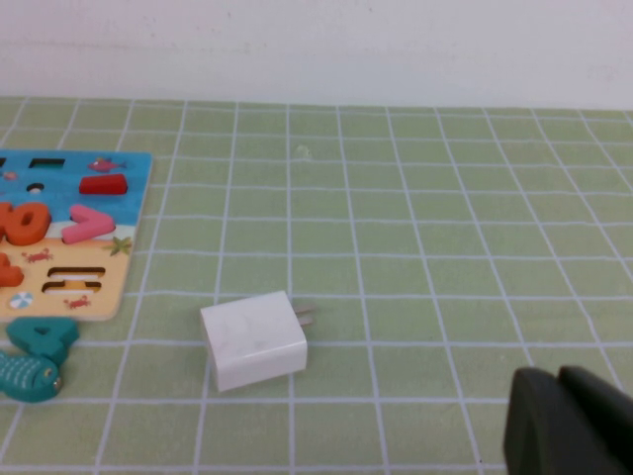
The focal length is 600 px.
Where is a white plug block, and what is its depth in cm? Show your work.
Position in the image: (254, 339)
Endpoints: (211, 350), (301, 328)
Apparent span = sqrt((301 - 211)^2 + (350 - 328)^2) = 93 px
Actual span ≈ 5.2 cm
Distance from the camera = focal length * actual span / apparent span = 600 * 5.2 / 93 = 33.5 cm
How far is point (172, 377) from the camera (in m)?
0.341
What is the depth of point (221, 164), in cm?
49.6
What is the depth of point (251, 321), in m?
0.337
